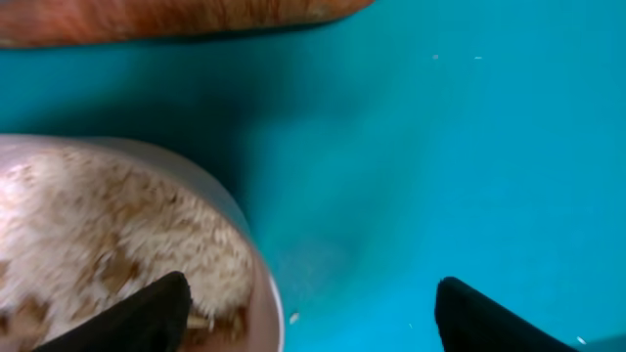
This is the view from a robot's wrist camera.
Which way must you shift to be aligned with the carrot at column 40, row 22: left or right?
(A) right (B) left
B
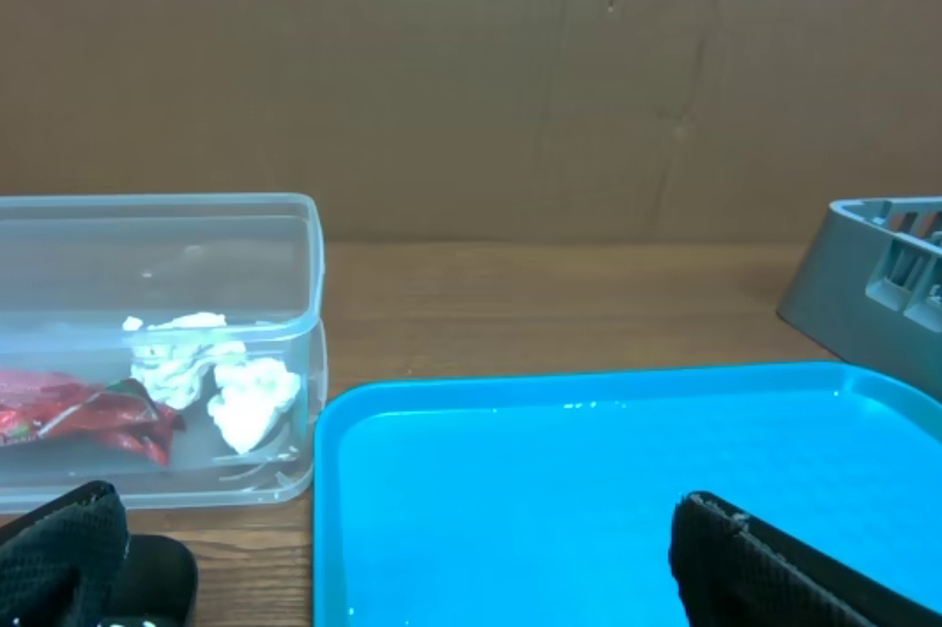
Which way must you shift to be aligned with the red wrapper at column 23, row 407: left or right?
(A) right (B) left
B
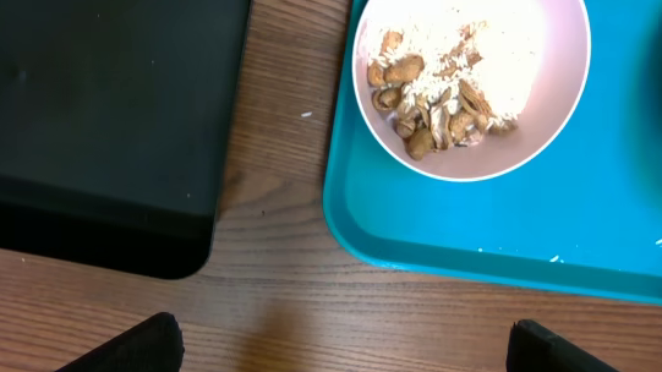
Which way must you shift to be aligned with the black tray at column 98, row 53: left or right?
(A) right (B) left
B
